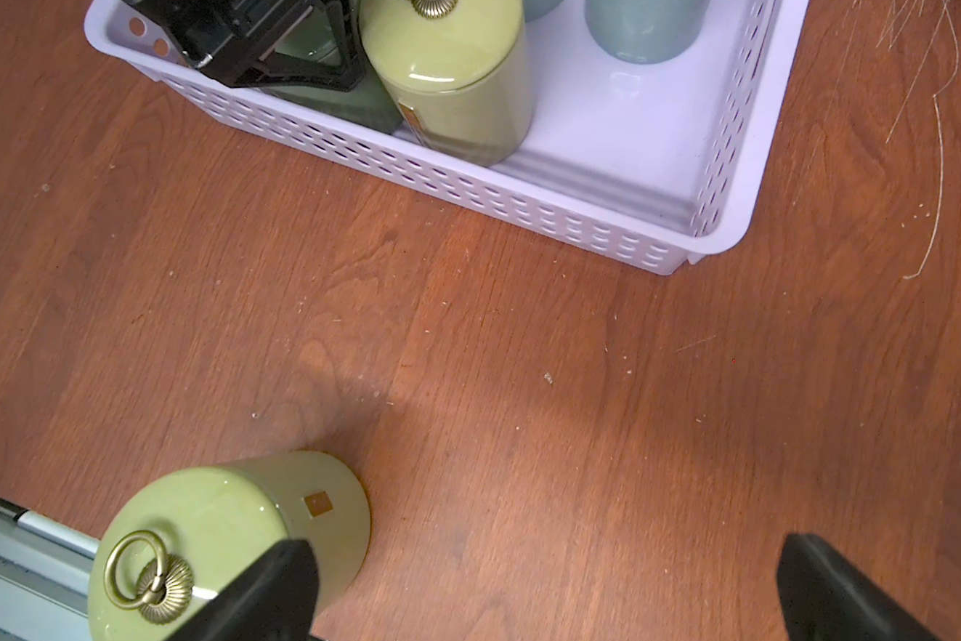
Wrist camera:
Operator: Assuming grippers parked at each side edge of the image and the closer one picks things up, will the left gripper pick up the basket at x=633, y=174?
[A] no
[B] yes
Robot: [A] no
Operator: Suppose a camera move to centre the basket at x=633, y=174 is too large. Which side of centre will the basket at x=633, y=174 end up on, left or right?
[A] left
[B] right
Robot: [A] left
